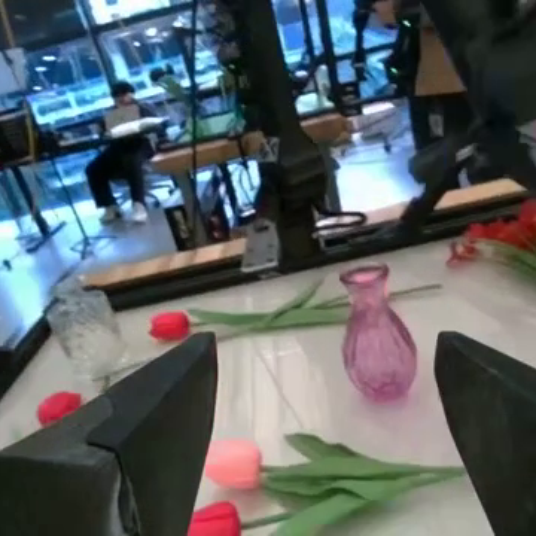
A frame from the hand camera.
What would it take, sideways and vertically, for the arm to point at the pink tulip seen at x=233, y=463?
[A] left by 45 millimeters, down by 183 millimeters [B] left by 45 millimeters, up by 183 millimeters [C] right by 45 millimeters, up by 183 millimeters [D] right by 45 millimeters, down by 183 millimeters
[A]
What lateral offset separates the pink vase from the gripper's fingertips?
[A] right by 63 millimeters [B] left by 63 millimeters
[A]
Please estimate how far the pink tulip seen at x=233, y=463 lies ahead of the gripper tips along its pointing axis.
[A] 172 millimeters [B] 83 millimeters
[A]
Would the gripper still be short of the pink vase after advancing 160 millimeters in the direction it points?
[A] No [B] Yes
[B]
